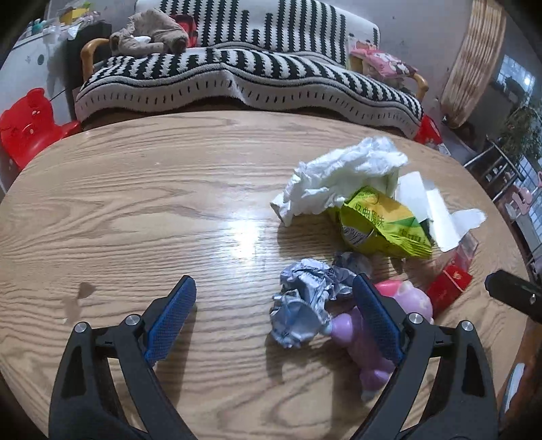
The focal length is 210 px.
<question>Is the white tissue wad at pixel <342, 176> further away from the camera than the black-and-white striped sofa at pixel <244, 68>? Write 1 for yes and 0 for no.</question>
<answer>0</answer>
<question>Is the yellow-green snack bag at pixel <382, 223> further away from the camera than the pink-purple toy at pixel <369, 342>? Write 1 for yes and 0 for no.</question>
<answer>1</answer>
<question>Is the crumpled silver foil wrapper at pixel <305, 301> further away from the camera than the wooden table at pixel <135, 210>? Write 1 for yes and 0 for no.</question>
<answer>0</answer>
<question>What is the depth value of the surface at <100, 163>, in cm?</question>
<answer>18.4 cm.</answer>
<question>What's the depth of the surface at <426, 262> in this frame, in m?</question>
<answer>0.172 m.</answer>
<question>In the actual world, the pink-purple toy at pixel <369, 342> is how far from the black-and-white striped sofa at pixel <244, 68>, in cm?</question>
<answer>76.9 cm.</answer>
